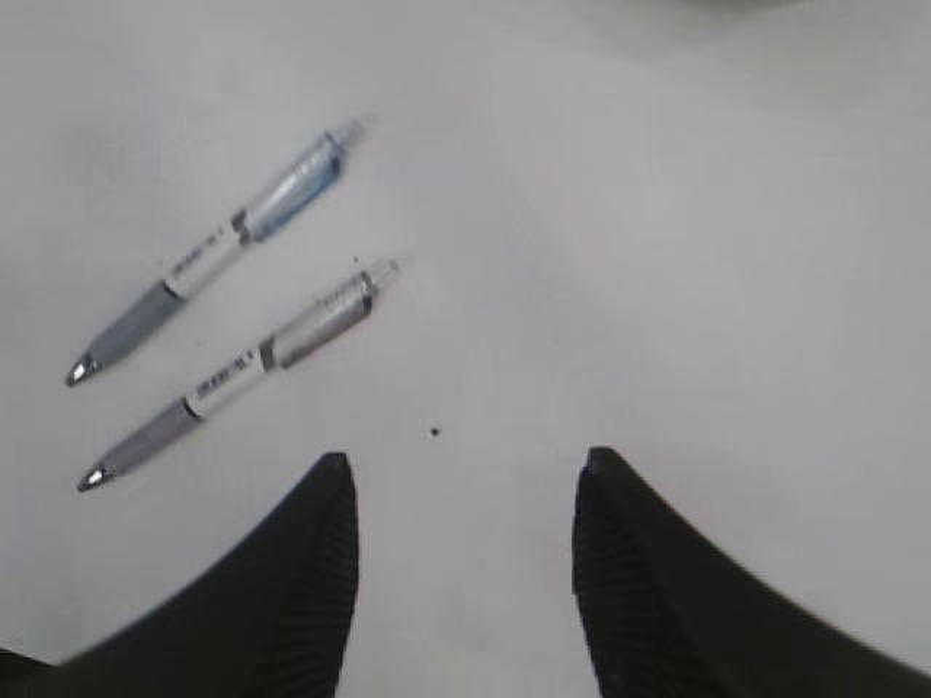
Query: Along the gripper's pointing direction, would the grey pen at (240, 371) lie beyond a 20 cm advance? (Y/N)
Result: N.
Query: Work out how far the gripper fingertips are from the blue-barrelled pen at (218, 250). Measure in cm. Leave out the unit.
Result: 18.4
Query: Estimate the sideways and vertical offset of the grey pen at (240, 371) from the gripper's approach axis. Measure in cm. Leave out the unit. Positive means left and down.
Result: (+8.1, +5.5)
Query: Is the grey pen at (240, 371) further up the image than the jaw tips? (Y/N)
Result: Y.
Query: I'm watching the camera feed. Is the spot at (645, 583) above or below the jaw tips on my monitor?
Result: Below.
